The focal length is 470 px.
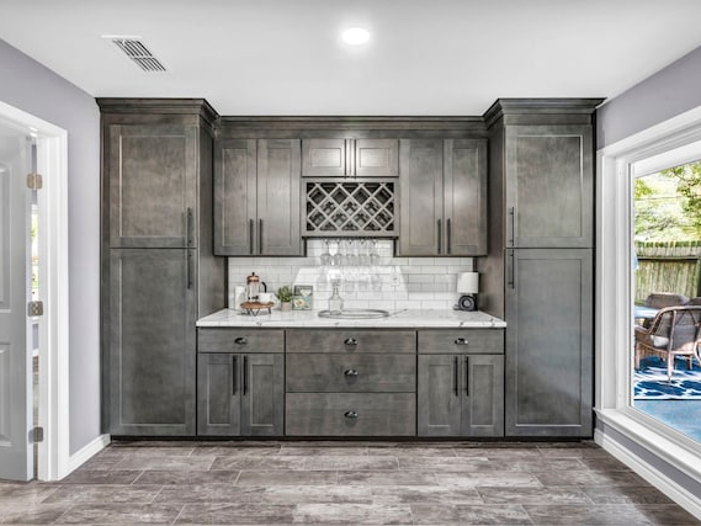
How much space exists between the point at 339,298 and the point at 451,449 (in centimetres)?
142

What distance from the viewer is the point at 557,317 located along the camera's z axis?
3.38 metres

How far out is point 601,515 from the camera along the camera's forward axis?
8.11ft

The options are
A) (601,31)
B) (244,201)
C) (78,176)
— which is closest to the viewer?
(601,31)

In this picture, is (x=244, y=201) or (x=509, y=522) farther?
(x=244, y=201)

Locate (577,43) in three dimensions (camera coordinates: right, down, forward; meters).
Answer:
(1.17, -1.13, 2.45)

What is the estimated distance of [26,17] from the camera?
2.21 metres

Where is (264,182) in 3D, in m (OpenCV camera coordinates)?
(-0.67, -0.62, 3.69)

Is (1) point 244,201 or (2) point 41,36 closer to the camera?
(2) point 41,36

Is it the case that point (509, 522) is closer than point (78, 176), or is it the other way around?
point (509, 522)

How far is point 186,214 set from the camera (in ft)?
11.0

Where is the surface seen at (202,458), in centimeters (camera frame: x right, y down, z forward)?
(-98, 130, 316)

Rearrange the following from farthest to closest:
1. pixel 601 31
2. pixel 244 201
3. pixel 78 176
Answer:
pixel 244 201
pixel 78 176
pixel 601 31

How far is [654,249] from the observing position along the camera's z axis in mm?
3071

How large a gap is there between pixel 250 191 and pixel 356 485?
7.31ft

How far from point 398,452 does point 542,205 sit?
6.57 feet

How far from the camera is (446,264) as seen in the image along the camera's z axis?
13.3 ft

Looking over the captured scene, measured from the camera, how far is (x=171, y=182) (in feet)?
11.0

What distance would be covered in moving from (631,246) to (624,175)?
50cm

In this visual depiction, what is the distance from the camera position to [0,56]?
2416mm

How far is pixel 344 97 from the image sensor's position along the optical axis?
3250 mm

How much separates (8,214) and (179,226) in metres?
0.98

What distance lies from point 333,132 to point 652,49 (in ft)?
6.88
